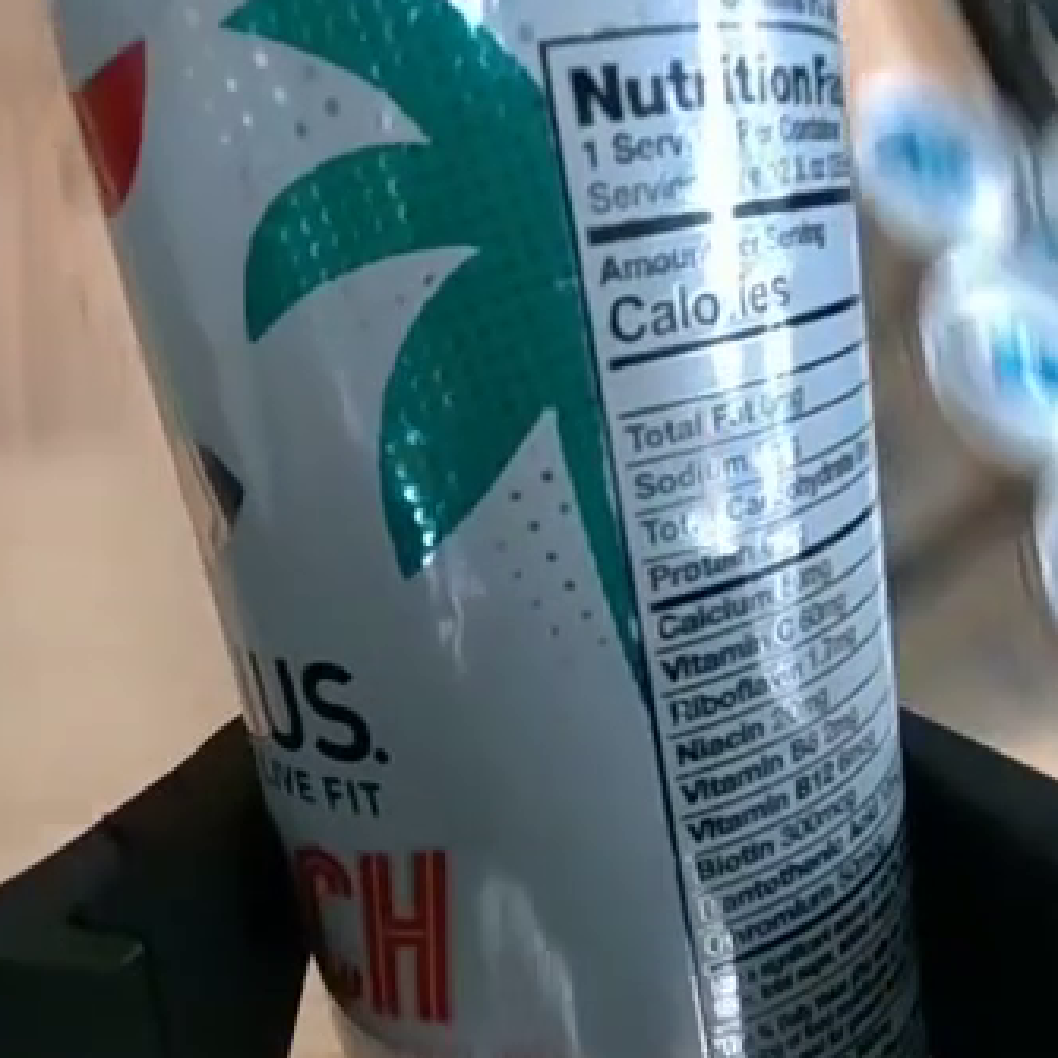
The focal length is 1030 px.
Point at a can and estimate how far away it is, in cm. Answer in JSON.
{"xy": [529, 532], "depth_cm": 6.2}
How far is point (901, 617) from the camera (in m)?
0.267
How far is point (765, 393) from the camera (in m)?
0.065
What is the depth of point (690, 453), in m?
0.063
